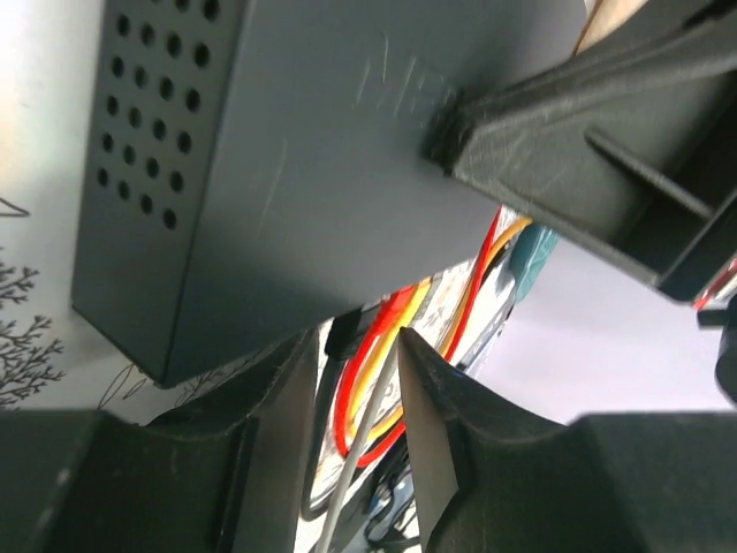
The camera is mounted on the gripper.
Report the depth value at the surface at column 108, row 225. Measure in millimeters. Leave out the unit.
64
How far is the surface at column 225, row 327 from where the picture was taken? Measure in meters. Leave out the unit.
0.072
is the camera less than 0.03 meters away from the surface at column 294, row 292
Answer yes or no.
No
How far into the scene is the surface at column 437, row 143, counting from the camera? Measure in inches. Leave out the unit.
4.1
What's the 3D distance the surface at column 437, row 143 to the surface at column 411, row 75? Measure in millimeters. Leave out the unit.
23
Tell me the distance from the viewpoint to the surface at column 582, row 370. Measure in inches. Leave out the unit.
25.5
